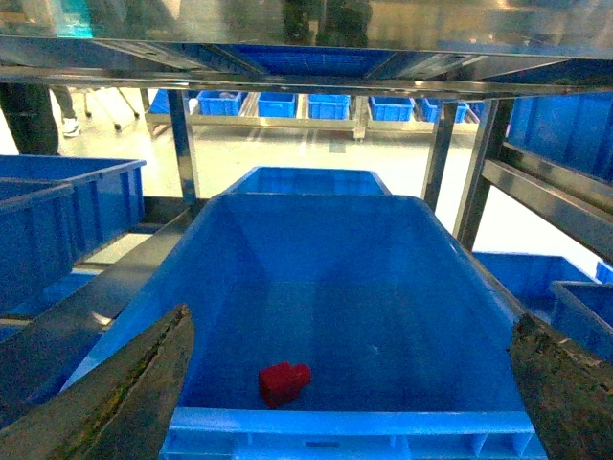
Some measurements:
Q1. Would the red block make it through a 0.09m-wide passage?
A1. yes

